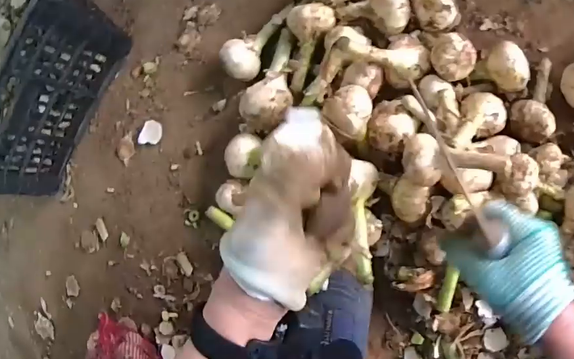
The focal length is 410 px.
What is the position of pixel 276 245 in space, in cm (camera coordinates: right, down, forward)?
(-0.7, 3.8, 24.1)

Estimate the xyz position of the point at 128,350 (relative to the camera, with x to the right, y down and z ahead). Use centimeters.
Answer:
(-24.2, 22.7, 50.7)

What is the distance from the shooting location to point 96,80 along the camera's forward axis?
22.89 inches

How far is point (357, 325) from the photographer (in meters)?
0.466

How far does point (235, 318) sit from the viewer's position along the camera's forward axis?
263mm

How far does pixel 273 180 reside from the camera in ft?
0.703

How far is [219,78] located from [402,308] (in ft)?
1.305

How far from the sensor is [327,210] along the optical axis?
0.921ft

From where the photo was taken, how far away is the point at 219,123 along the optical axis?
0.568 m

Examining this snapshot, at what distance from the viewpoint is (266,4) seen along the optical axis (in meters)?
0.556

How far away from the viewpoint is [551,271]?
0.236 metres

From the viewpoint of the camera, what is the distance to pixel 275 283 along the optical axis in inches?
9.76

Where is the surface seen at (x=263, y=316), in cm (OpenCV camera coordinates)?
(-2.0, 9.4, 27.3)
